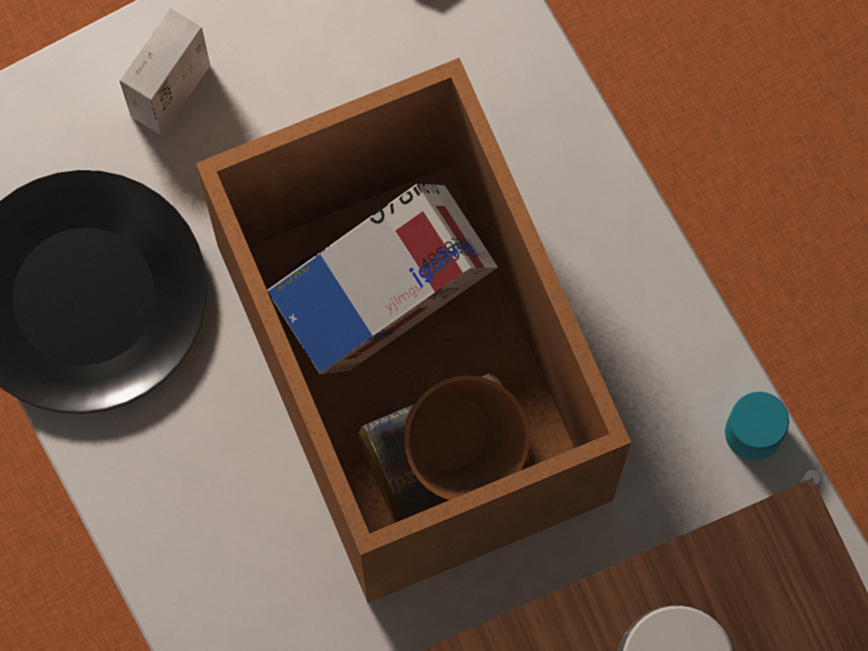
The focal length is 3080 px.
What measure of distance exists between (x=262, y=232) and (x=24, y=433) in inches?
36.96

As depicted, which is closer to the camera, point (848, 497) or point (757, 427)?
point (757, 427)

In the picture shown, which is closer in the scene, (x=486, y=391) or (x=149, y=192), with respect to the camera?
(x=486, y=391)

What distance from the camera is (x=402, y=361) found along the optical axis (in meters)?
2.340

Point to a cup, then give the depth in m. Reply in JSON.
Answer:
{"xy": [466, 436], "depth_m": 2.246}

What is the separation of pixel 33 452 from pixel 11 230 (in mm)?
882

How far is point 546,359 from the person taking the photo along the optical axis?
2.274 meters

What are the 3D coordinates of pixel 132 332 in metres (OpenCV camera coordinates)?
(-0.229, 0.005, 2.344)

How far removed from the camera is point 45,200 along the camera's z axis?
2.358 meters

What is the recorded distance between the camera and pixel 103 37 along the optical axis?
94.67 inches

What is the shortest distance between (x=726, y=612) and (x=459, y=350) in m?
0.372

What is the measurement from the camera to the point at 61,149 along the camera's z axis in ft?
7.818

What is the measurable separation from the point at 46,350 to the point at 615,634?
0.535m

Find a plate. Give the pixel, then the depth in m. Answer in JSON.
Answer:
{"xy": [94, 291], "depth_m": 2.352}

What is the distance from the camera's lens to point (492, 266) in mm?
2141

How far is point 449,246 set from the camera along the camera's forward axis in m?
2.091

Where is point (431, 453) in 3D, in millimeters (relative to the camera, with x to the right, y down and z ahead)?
(-2, 93, 2242)

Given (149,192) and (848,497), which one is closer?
(149,192)

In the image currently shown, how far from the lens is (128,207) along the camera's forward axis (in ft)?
7.736
